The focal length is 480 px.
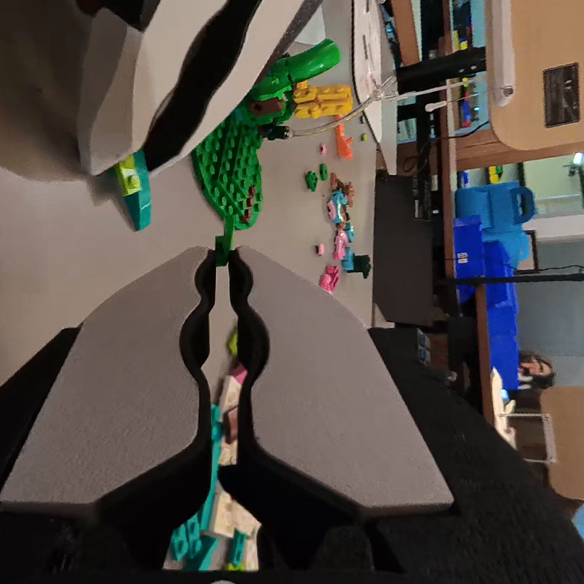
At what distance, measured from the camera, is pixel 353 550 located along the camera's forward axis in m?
0.061

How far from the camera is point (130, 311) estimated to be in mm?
96

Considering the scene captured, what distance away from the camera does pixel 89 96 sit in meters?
0.135

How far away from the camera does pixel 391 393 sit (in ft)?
0.277

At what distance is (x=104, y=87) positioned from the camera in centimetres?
13.1

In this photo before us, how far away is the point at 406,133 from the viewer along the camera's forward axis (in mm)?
3607

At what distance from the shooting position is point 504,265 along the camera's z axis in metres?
2.243

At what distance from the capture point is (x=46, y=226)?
0.466 ft
